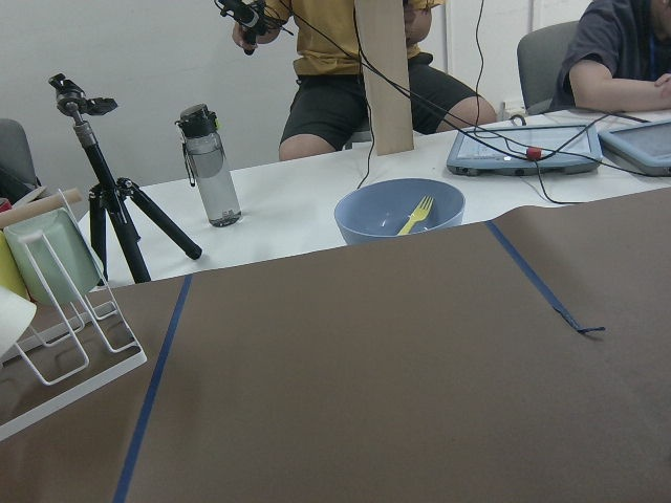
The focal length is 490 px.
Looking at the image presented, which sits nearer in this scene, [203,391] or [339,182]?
[203,391]

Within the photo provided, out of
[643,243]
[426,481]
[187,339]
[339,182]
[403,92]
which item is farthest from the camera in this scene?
[403,92]

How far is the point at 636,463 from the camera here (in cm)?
31.5

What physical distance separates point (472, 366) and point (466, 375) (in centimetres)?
1.0

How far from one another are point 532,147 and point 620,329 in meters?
0.554

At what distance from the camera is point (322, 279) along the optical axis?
1.705 feet

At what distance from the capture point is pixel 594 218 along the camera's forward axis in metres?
0.465

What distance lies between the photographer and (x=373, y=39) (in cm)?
89.4

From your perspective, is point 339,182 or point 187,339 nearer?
point 187,339

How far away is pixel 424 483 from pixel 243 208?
2.007ft

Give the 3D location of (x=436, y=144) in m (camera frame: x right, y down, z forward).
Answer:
(0.189, -0.207, 0.916)

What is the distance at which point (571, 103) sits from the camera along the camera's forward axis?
0.999m

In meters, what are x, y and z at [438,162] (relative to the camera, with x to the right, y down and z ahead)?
(0.186, -0.165, 0.882)

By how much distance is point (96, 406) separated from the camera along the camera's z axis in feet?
1.394

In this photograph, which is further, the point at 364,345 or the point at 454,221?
the point at 454,221

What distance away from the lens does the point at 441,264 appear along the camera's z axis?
483 millimetres

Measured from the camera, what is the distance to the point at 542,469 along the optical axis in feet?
1.080

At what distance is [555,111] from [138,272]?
84.1 centimetres

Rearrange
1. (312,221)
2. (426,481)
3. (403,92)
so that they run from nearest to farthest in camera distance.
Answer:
(426,481), (312,221), (403,92)

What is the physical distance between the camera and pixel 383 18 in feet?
2.894

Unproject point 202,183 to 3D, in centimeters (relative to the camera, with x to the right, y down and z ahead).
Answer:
(-21.7, -11.5, 79.5)

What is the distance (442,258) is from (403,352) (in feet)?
0.372

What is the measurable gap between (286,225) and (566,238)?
44.9 cm
